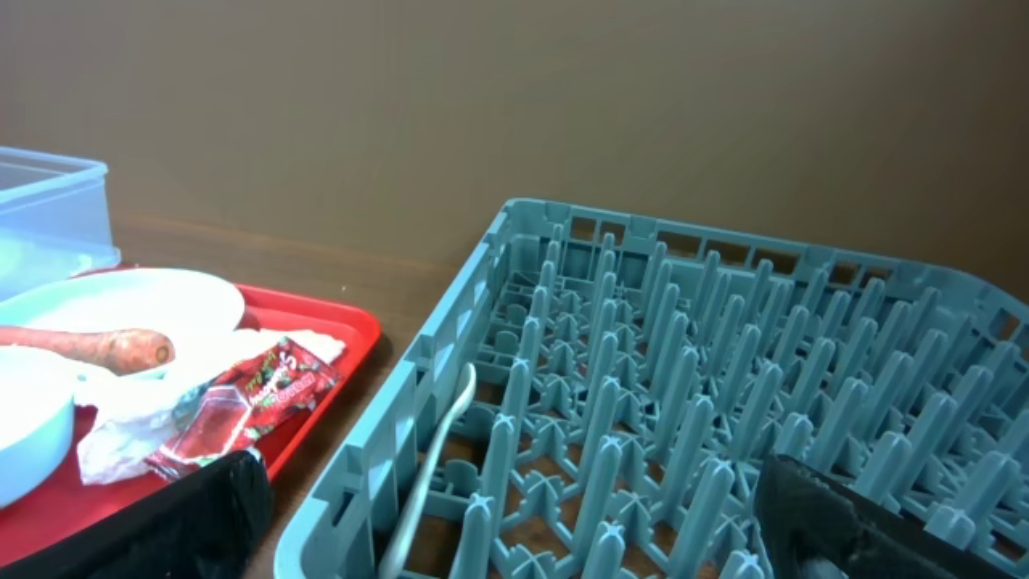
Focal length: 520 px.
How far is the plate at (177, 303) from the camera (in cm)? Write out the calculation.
True size ~ 18.3 cm
Edge pixels: (35, 288), (240, 319)
Size in pixels = sqrt((240 - 35)**2 + (319 - 288)**2) = 207 px
Distance from the camera = focal length * true size / size in pixels = 520 * 18.3 / 207 = 46.0 cm
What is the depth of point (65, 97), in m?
0.624
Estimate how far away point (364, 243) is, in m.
0.649
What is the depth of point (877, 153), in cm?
52.6
